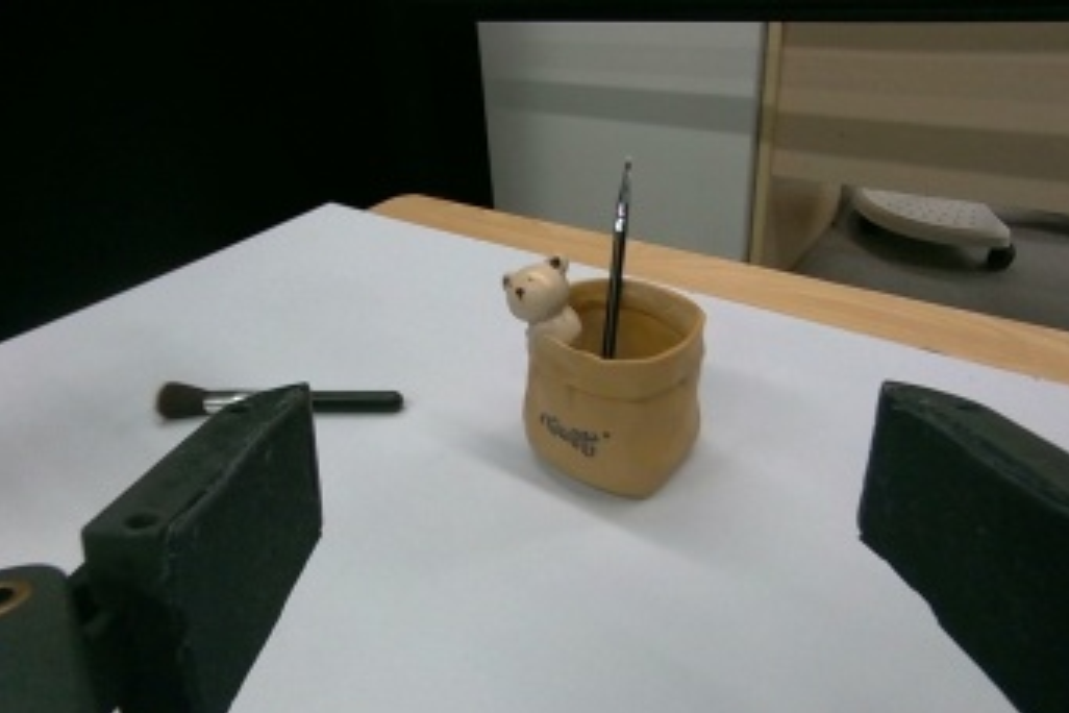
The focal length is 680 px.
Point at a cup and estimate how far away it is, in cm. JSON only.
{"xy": [611, 414], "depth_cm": 28.4}
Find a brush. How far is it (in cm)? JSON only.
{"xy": [182, 398], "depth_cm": 39.4}
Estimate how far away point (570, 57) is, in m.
1.544
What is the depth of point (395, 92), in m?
1.473
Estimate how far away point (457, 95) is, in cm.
153.5
